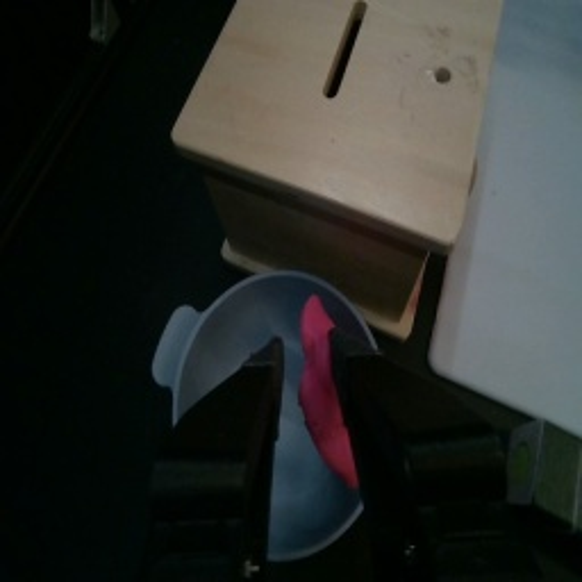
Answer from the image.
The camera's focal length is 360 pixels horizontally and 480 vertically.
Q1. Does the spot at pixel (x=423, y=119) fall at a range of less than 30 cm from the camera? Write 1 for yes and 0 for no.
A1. 1

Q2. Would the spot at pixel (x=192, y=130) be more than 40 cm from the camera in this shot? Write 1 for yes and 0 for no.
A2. 0

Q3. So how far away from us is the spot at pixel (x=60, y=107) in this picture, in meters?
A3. Roughly 0.331 m

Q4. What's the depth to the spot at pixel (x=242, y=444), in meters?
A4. Roughly 0.075 m

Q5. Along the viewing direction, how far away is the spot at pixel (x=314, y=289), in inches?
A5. Roughly 8.9 in

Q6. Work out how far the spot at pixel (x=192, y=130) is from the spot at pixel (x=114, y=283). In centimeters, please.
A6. Roughly 13.8 cm

